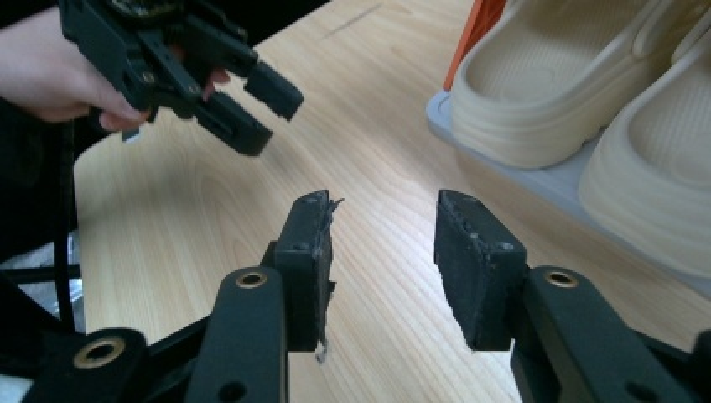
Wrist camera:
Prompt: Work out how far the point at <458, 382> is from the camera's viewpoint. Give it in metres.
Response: 0.181 metres.

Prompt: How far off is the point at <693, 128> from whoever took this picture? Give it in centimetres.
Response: 18.0 centimetres.

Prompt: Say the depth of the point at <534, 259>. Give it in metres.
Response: 0.206 metres.

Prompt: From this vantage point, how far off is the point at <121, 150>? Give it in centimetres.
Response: 40.0 centimetres.

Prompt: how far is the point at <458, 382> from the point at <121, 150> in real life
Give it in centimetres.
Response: 40.7 centimetres.

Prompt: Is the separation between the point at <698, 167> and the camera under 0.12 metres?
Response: No.

